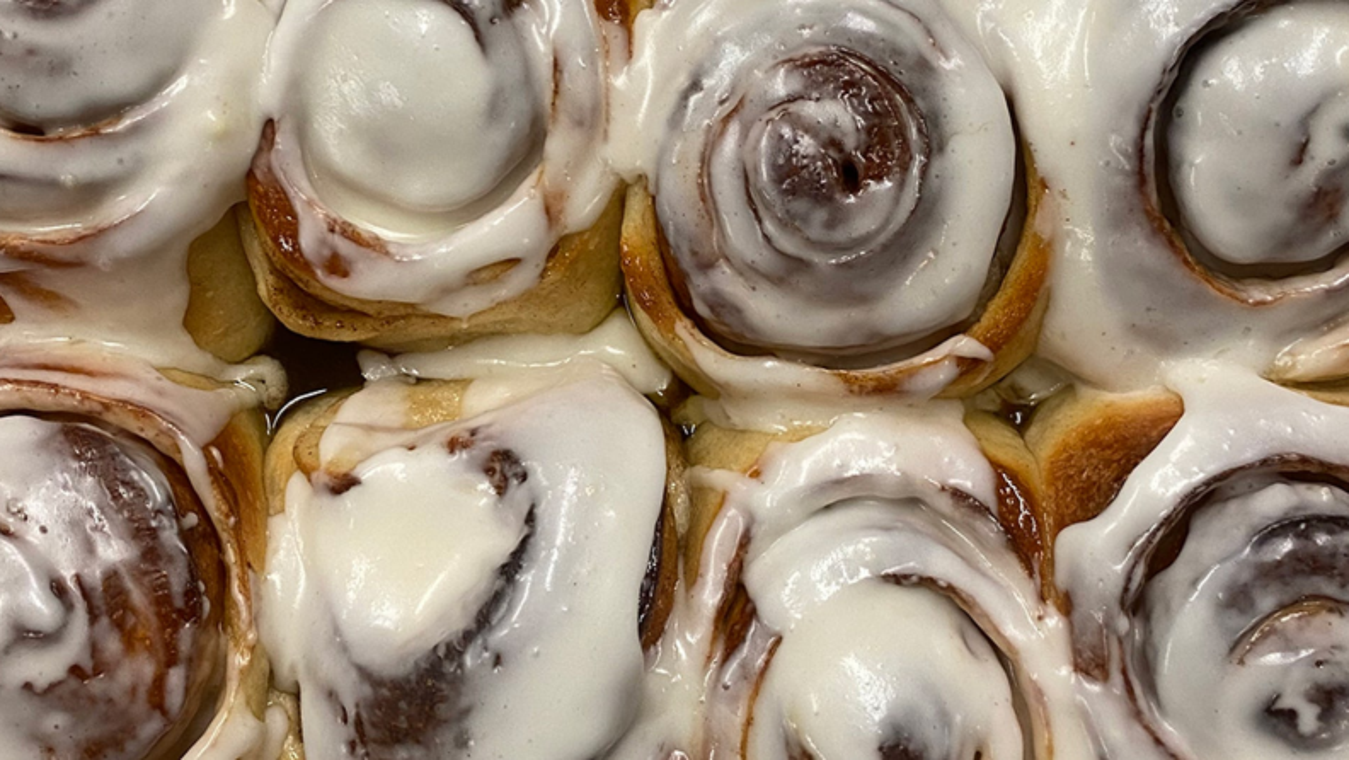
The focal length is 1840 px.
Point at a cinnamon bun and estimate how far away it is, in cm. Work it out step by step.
Pixel: (862, 600)
Edge pixels: (692, 525), (1070, 692)
Span in the image = √((1070 − 692)² + (692 − 525)²) = 413 px
Real span ≈ 7.8 cm
Distance = focal length × real span / span in the image = 1840 × 7.8 / 413 = 34.8 cm
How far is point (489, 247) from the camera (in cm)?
35.0
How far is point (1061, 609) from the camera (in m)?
0.345
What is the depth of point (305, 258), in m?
0.351
